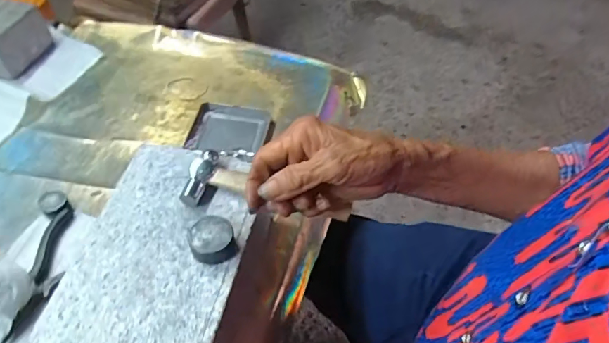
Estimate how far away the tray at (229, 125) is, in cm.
56.6
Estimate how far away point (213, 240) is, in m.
0.365
